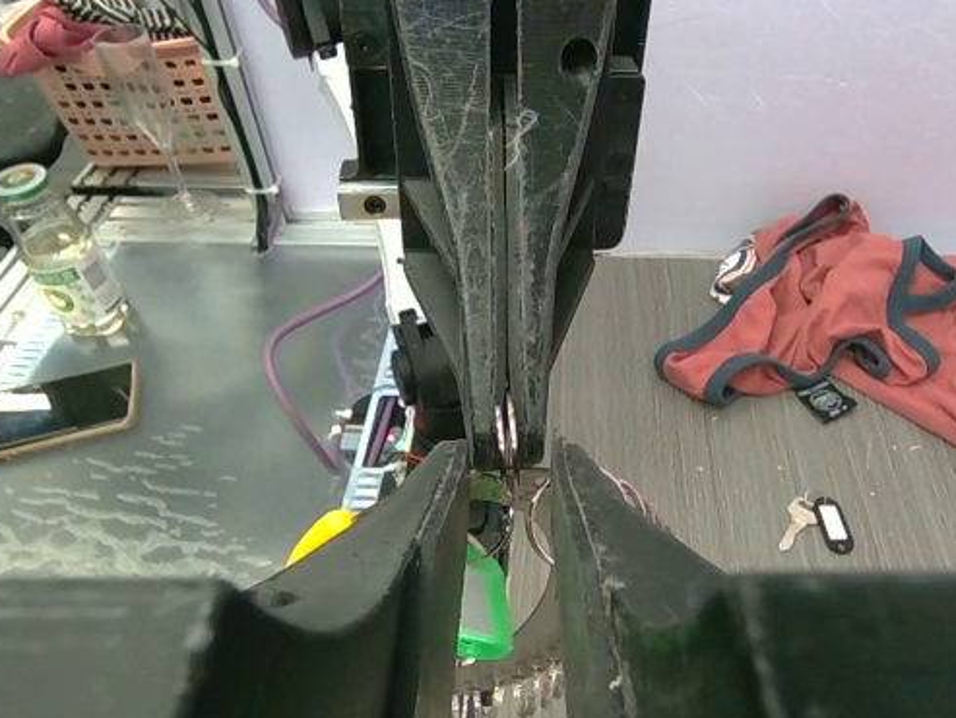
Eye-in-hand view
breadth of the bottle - 6.6 cm
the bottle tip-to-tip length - 17.1 cm
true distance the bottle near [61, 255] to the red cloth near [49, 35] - 29.3 cm
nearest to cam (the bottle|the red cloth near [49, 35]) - The bottle
